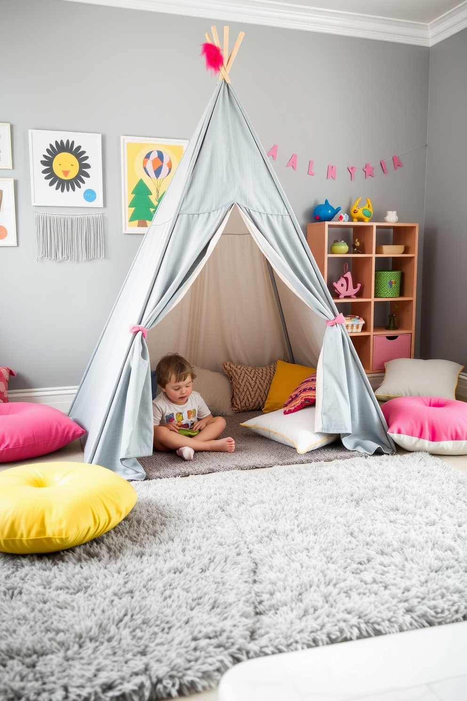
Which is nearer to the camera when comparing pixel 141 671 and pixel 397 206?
pixel 141 671

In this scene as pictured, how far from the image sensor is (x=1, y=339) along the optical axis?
3.70 metres

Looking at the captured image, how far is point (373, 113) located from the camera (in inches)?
167

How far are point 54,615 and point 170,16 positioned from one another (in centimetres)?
366

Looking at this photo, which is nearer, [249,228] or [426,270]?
[249,228]

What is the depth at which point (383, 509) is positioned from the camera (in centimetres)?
224

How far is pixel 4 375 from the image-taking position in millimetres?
3500

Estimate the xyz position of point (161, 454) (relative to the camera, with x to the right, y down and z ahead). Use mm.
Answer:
(-376, 544, 2963)

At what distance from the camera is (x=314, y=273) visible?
2.94 m

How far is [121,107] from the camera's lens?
12.2ft

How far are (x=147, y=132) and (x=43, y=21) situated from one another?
88cm

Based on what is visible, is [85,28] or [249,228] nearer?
[249,228]

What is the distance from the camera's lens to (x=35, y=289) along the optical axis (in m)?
3.70

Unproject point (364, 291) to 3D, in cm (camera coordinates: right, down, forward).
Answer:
(97, -43, 418)

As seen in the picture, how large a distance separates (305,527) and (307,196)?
2.74 m

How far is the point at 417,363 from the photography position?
12.8 feet

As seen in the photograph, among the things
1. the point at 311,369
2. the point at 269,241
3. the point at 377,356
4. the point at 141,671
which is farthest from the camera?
the point at 377,356

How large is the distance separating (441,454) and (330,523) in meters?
1.10

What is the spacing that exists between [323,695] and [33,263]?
320cm

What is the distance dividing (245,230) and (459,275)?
172cm

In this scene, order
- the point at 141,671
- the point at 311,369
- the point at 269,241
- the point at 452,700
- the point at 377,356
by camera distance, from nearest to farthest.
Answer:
the point at 452,700 < the point at 141,671 < the point at 269,241 < the point at 311,369 < the point at 377,356

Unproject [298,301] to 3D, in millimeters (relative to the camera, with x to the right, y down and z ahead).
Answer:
(389, -294, 3375)

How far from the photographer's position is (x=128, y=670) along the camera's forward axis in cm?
134
